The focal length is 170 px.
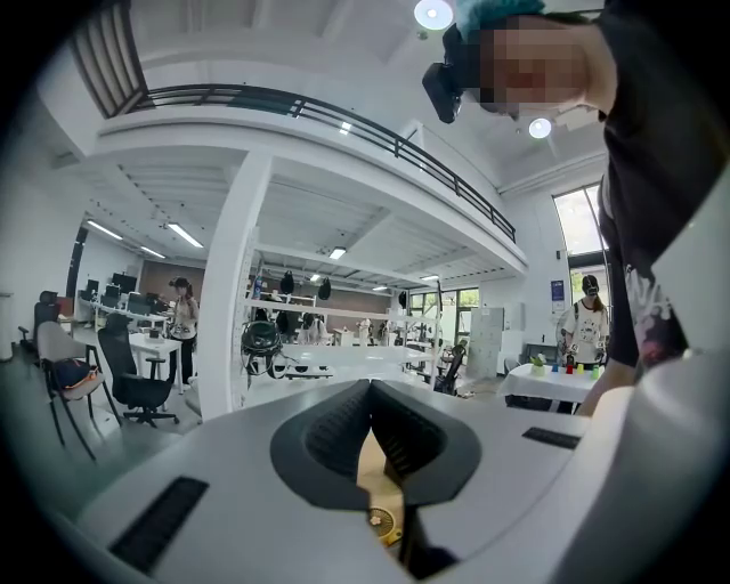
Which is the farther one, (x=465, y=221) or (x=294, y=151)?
(x=465, y=221)

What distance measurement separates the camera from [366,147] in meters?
1.382

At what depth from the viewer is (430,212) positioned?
1.832 m

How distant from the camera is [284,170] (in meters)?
1.292

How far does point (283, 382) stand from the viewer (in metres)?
1.620

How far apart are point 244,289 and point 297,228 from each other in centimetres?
212.9

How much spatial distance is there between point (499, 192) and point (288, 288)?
5505mm

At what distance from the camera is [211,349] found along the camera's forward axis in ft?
2.875

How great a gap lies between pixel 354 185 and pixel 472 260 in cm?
344.7

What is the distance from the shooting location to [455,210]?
2048 millimetres

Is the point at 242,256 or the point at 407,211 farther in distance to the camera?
the point at 407,211

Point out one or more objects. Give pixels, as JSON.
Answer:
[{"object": "fan", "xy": [382, 521]}]

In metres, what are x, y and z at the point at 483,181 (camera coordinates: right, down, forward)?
(2.836, -2.771, 3.346)

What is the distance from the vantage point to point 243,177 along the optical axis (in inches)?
39.68

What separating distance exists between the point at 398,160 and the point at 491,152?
3.723 metres

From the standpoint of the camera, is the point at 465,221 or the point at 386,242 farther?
the point at 386,242

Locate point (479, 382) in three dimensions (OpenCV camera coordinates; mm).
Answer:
(2602, 2072, 3354)

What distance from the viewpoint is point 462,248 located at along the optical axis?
3.110 meters
